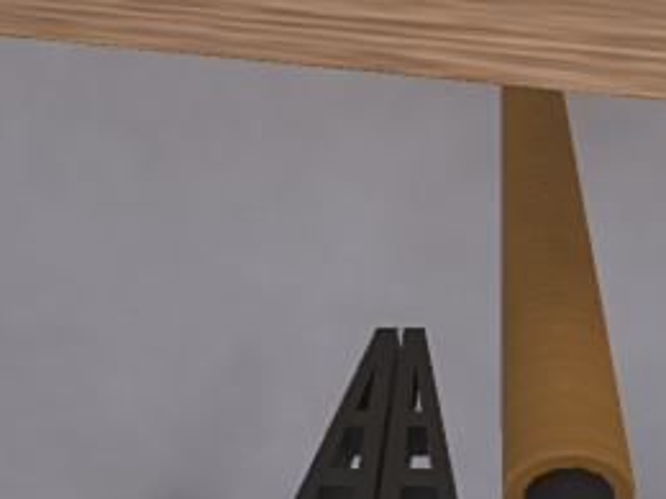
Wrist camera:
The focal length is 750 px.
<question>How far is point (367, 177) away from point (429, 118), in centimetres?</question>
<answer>15.7 centimetres</answer>
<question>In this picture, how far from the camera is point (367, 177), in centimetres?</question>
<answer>129.3 centimetres</answer>
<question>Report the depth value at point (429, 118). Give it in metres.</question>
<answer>1.205 metres</answer>
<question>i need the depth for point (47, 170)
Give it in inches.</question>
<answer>55.3 inches</answer>
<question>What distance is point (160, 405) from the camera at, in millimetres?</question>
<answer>1714 millimetres</answer>
